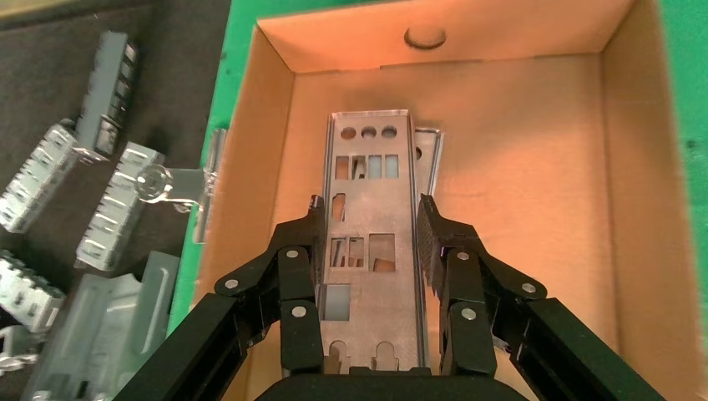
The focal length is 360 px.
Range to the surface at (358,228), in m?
0.163 m
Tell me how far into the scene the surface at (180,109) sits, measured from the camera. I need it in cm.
32.8 cm
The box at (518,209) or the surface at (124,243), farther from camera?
The surface at (124,243)
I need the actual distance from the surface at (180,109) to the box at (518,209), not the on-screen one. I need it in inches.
11.6 in
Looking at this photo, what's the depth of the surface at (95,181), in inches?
13.0 in
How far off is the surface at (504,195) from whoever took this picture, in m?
0.184 m
